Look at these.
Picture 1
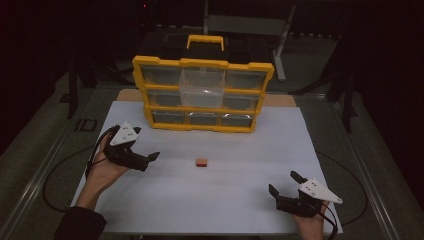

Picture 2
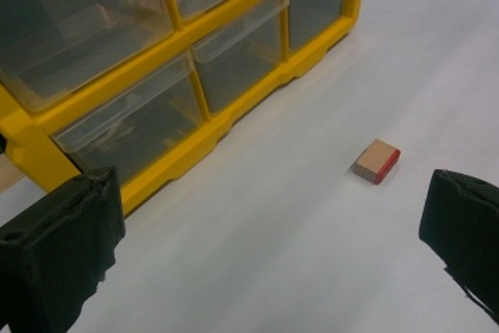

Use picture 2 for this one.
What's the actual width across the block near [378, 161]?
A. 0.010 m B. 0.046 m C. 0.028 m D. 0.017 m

C

